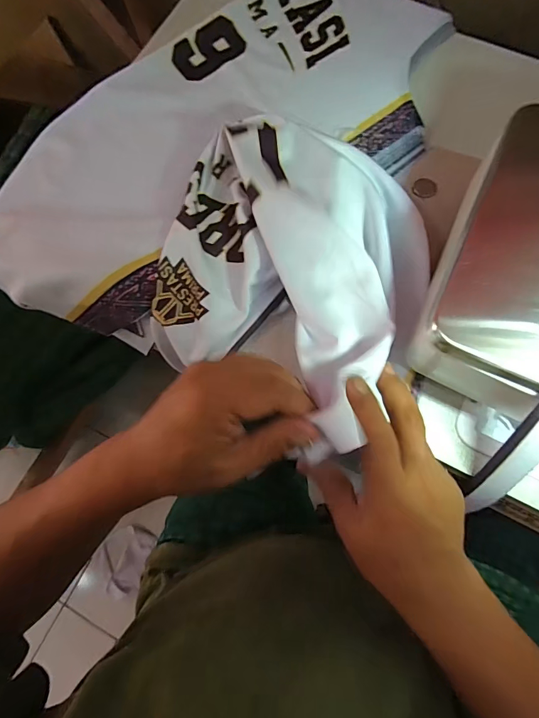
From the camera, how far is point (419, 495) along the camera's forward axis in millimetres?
244

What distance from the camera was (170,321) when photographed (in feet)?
1.219

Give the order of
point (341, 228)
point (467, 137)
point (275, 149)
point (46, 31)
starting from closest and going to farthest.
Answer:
point (341, 228), point (275, 149), point (467, 137), point (46, 31)

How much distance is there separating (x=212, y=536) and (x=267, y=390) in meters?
0.301

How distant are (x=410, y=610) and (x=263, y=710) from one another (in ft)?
0.382

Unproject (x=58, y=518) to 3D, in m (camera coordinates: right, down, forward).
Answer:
(-0.138, 0.105, 0.261)

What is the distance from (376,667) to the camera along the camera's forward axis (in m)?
0.257

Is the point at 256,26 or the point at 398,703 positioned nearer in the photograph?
the point at 398,703

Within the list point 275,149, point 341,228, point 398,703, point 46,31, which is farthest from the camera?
point 46,31

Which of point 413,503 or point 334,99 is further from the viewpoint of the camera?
point 334,99

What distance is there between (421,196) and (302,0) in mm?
286

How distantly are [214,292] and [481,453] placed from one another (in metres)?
0.272

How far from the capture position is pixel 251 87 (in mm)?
433

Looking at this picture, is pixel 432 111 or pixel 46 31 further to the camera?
pixel 46 31

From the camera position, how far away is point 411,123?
409 millimetres

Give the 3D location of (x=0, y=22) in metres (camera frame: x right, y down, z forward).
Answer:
(-0.324, -0.408, 0.492)

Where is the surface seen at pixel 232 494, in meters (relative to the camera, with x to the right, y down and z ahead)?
(-0.045, 0.168, 0.486)

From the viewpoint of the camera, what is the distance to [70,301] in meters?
0.403

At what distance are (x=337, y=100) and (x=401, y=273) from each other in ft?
0.728

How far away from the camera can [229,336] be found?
1.197 feet

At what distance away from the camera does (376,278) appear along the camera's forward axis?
31.5cm

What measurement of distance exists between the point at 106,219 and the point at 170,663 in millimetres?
389

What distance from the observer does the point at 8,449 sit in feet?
3.773
